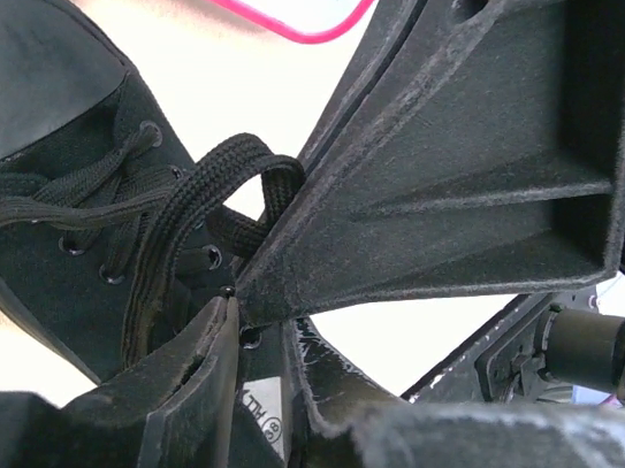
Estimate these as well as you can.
1. Find the distance between the point at [595, 32] and the camera. Reply in plain English.
The distance between the camera and the point at [595, 32] comes out to 8.2 centimeters.
2. Depth of the point at [596, 66] from the viewer? Reply in plain English.
The distance between the camera and the point at [596, 66] comes out to 8.5 centimeters.
3. How far away from the viewer does the point at [39, 97] sit? Reply in plain English.
The point at [39, 97] lies at roughly 14.9 centimeters from the camera.
4. please estimate depth for the point at [531, 371]
Reply in plain English.
The distance from the camera to the point at [531, 371] is 41.8 centimeters.
5. I want to know how far the point at [470, 44] is from the camera. Reply in plain English.
The camera is separated from the point at [470, 44] by 7.7 centimeters.
6. What's the z-distance of the point at [570, 434] from the camera? Reply in plain English.
From the lens, the point at [570, 434] is about 3.4 centimeters away.
